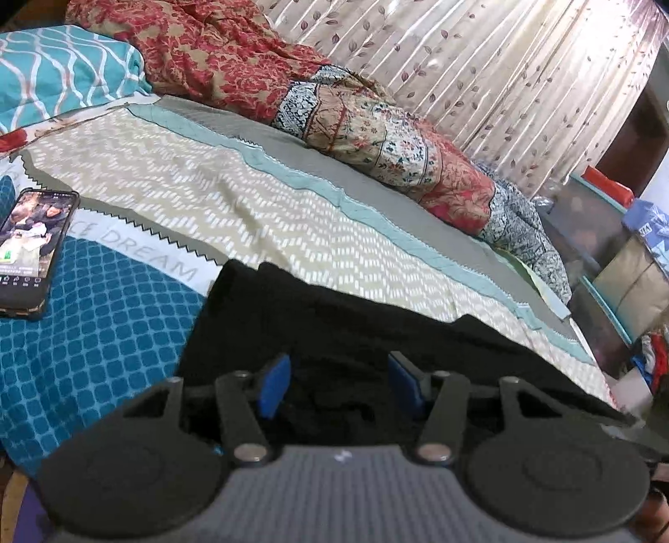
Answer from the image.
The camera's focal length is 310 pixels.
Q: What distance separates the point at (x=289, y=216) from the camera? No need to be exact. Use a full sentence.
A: Relative to the camera, the point at (x=289, y=216) sits at a depth of 37 centimeters.
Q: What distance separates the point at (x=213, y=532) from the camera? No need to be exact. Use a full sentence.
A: Relative to the camera, the point at (x=213, y=532) sits at a depth of 4 centimeters.
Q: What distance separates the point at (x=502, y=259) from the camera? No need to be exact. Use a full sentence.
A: Relative to the camera, the point at (x=502, y=259) sits at a depth of 86 centimeters.
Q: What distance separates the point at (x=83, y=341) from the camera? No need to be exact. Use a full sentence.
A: Relative to the camera, the point at (x=83, y=341) sits at a depth of 14 centimeters.
